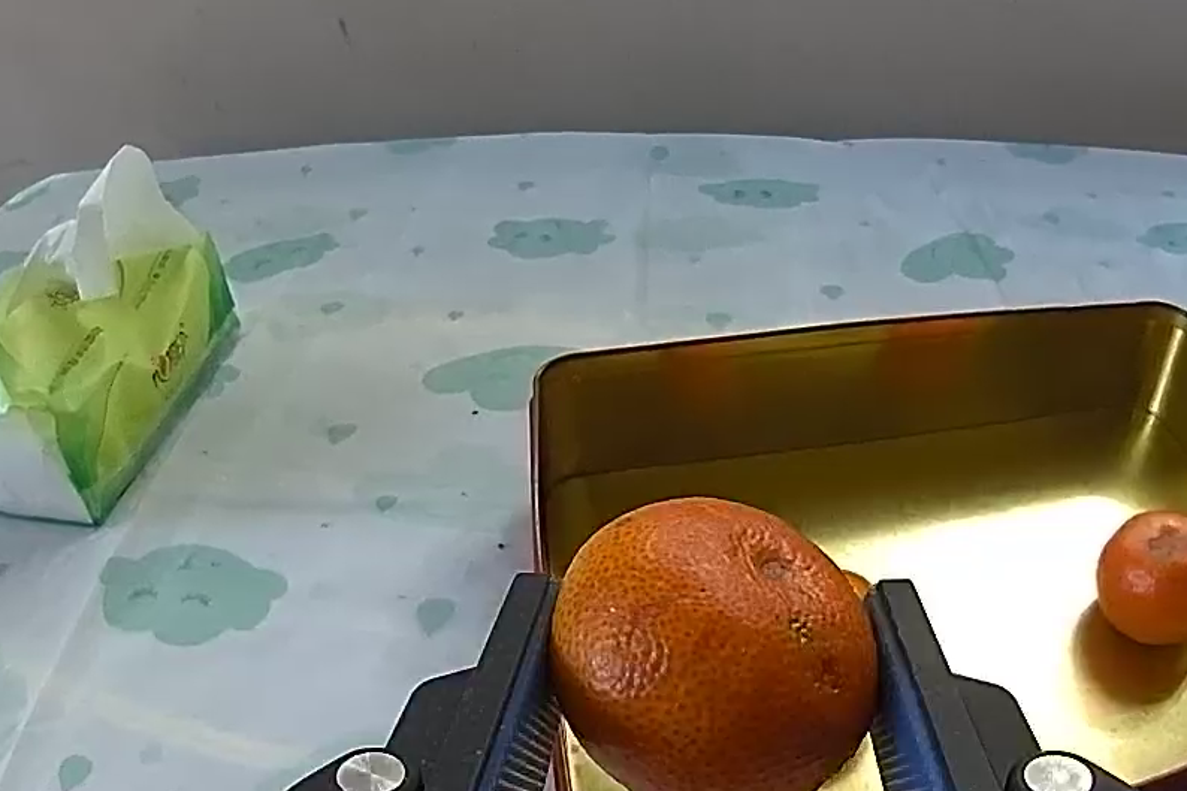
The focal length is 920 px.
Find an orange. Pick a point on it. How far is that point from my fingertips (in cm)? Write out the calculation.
Where the fingertips would meet: pixel (711, 602), depth ~ 13.1 cm
Orange: pixel (709, 646), depth ~ 9.7 cm
Forward = object depth - fingertip depth = 9.7 - 13.1 = -3.4 cm
Right of the fingertips ~ 0.0 cm
Down from the fingertips ~ -0.4 cm
Total distance = sqrt(forward**2 + right**2 + down**2) = sqrt((-3.4)**2 + 0.0**2 + (-0.4)**2) = 3.4 cm
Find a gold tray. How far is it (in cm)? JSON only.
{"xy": [975, 458], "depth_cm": 31.9}
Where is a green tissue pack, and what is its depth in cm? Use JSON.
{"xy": [45, 404], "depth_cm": 25.7}
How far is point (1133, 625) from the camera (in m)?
0.237
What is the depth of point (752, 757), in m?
0.095
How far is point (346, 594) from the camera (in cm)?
26.2
